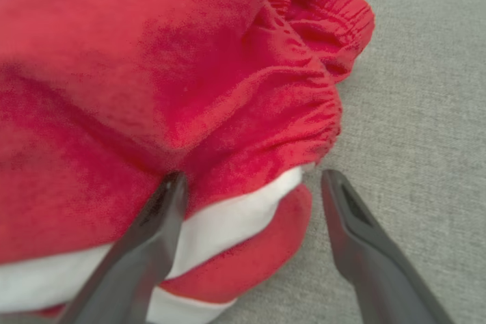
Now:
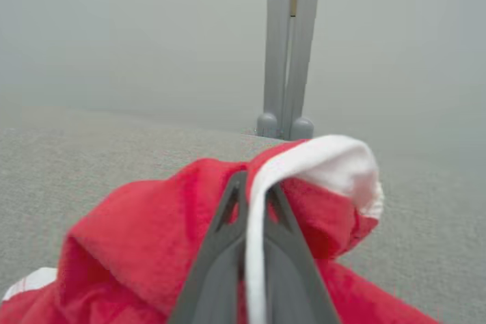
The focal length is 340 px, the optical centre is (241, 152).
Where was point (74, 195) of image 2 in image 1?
out of view
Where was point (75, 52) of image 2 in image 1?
out of view
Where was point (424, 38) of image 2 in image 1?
out of view
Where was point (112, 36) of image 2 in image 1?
out of view
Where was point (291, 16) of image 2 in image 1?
out of view
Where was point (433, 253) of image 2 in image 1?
out of view
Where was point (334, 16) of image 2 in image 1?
out of view
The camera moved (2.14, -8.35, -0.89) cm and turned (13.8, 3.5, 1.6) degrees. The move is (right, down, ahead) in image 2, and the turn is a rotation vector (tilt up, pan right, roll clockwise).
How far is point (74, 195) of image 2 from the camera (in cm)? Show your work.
Same point in image 1: out of view, so can't triangulate
Depth by eye ≈ 26.9 cm
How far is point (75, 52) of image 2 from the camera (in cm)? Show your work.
Same point in image 1: out of view, so can't triangulate
Depth by eye ≈ 70.3 cm
